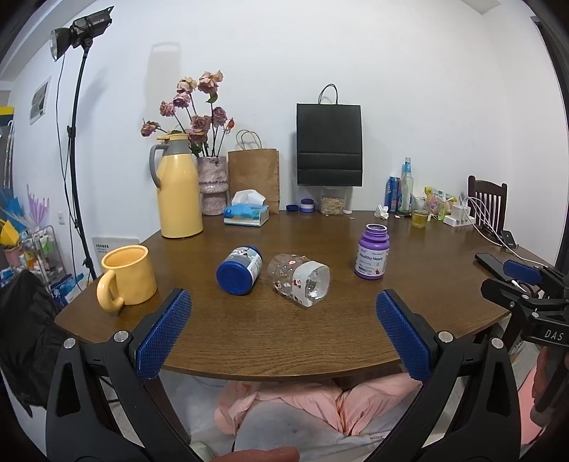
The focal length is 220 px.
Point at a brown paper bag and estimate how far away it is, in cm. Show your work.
Position in the image: (253, 169)
Edge pixels: (228, 171), (278, 171)
Size in pixels = 278 − 228 = 50 px
Physical size ≈ 20.8 cm
Depth = focal length × physical size / size in pixels = 220 × 20.8 / 50 = 91.5 cm
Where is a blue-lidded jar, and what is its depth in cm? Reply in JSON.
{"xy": [238, 273], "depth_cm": 33.3}
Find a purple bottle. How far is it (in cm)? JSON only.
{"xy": [374, 241], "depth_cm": 37.5}
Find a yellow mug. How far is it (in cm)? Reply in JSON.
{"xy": [127, 281], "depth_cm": 27.8}
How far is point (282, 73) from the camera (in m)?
0.775
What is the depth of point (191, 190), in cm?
59.6
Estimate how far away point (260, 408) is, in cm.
28.4
